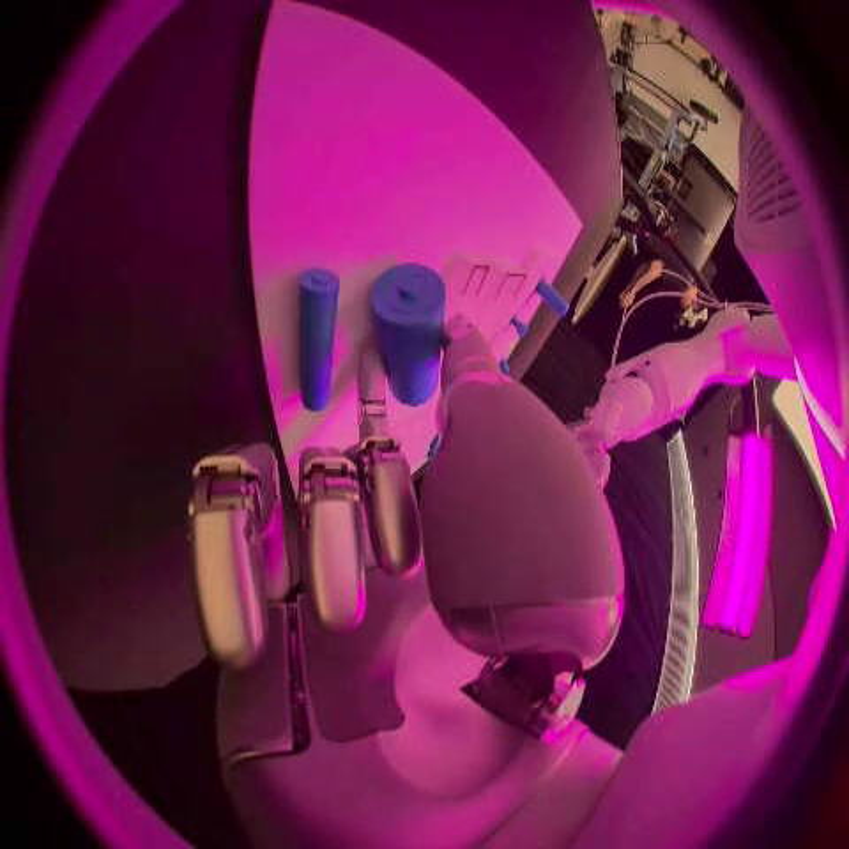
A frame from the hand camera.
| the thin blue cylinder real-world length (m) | 0.051 |
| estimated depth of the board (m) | 0.062 |
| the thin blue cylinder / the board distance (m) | 0.053 |
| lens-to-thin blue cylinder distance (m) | 0.081 |
